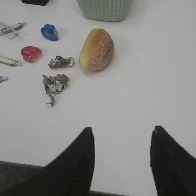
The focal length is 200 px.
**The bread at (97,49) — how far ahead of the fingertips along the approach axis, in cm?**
30.3 cm

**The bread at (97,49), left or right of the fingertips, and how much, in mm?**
Left 44 mm

